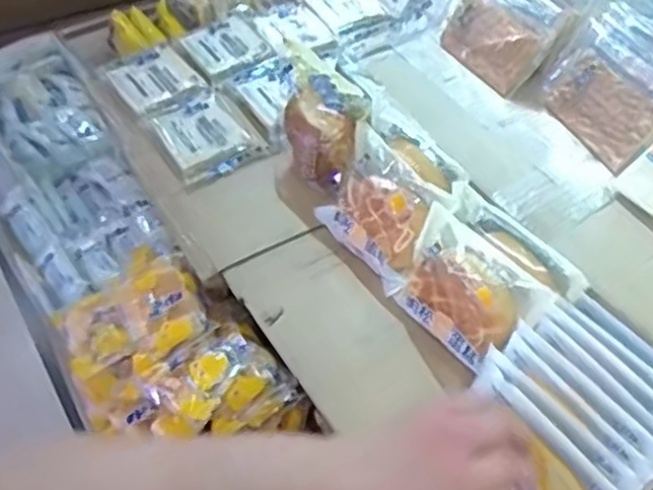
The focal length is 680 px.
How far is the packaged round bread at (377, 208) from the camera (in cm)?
70.8
